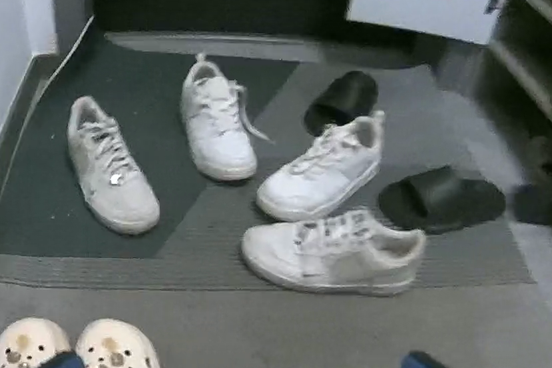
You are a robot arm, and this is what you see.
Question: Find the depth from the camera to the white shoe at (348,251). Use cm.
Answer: 69.9 cm

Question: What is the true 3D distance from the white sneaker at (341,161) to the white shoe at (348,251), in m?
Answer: 0.199 m

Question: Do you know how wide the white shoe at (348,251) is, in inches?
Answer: 4.4 in

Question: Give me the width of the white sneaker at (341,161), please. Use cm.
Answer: 11.3 cm

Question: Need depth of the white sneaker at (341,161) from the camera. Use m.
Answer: 0.826 m

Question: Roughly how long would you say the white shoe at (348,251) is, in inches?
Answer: 10.8 in

